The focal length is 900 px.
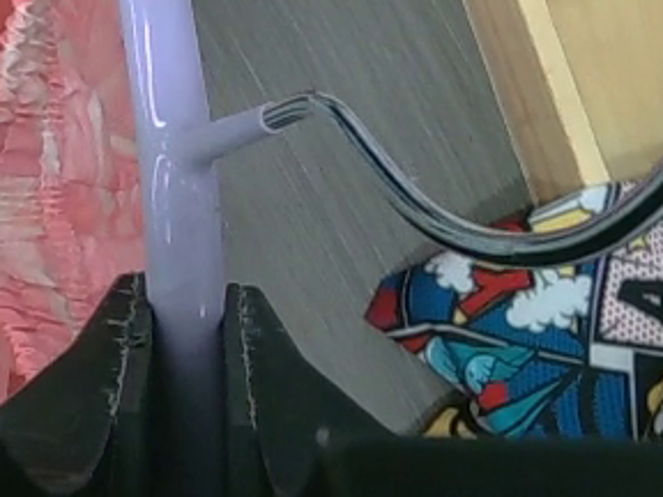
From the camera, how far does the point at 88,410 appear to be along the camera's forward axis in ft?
0.28

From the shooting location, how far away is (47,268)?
0.21 metres

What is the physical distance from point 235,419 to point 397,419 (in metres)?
0.43

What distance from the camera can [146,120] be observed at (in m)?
0.12

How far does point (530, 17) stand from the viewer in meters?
0.49

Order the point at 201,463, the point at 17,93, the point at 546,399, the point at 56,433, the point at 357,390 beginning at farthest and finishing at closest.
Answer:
the point at 357,390
the point at 546,399
the point at 17,93
the point at 201,463
the point at 56,433

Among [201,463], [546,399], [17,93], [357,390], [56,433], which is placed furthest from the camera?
[357,390]

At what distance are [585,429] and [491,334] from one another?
62 millimetres

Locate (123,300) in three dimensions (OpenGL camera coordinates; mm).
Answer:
(-29, -7, -126)

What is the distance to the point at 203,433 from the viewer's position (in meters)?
0.12

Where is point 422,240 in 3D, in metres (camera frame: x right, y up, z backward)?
(0.049, 0.005, -0.514)

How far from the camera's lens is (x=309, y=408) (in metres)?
0.09

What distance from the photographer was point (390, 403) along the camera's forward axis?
506 mm

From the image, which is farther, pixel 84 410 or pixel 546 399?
pixel 546 399

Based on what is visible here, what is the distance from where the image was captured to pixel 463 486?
0.112 ft

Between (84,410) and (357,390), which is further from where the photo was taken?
(357,390)

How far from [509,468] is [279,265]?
453 mm

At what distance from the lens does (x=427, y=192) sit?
1.702ft

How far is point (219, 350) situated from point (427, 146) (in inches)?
16.08

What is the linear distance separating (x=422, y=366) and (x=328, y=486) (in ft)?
1.57

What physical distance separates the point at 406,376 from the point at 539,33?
0.20 metres

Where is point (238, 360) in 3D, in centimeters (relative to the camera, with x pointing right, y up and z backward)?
(-1.1, -1.3, -10.4)
